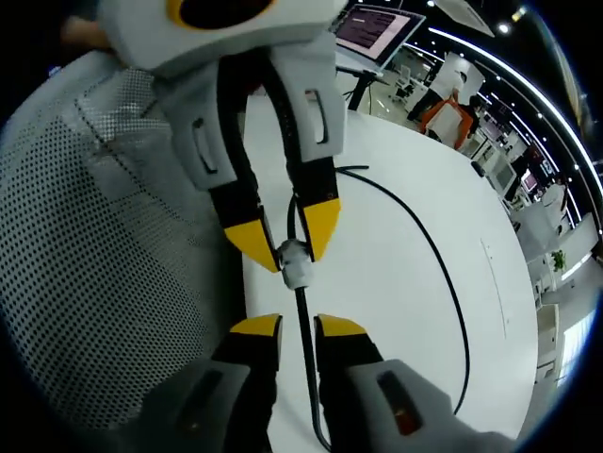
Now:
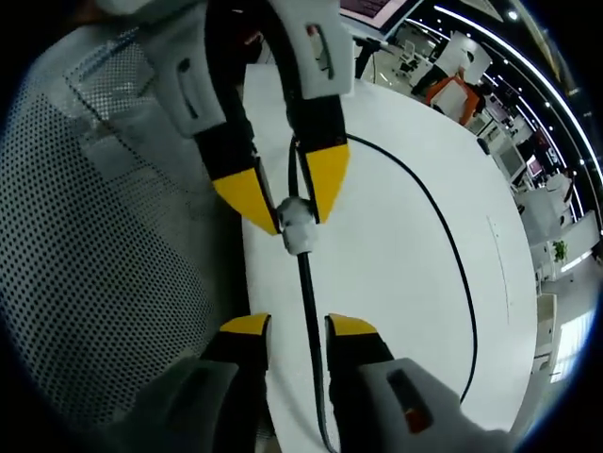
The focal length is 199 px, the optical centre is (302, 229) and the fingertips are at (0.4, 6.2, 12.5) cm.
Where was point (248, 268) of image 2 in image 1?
[246, 284]
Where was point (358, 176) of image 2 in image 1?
[352, 209]
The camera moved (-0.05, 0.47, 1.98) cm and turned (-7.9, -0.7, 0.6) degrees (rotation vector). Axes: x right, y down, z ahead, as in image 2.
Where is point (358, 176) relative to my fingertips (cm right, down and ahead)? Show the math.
In image 1: (352, 209)
Lens distortion: small
Without the rotation = (352, 209) rotated by (7.9, 0.7, -0.6) degrees = (355, 180)
Disparity in y = 180 - 176 = 4 px, too small to triangulate
Depth by eye ≈ 26.1 cm
Right of the camera ≈ 7.7 cm
Down from the camera ≈ -7.2 cm
Offset = (right, down, depth) - fingertips = (7.7, -7.2, 26.1) - (0.4, 6.2, 12.5) = (7.3, -13.4, 13.6) cm
Would closing now pinch that exact spot? no
